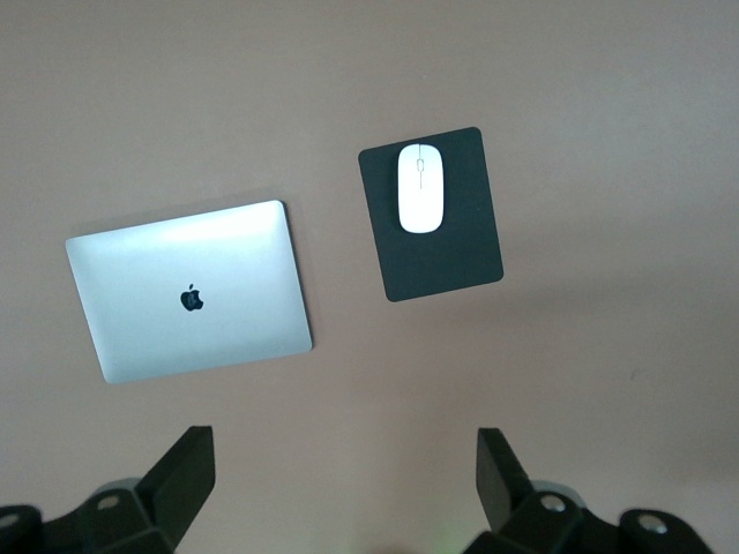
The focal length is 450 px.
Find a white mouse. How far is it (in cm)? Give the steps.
Position in the image: (419, 161)
Edges: (420, 144), (420, 232)
Span in the image = 232 - 144 = 88 px
True span ≈ 11.1 cm
Distance = focal length * true span / span in the image = 450 * 11.1 / 88 = 56.8 cm
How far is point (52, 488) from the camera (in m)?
0.672
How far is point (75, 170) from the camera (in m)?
0.594
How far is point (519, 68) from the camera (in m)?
0.571
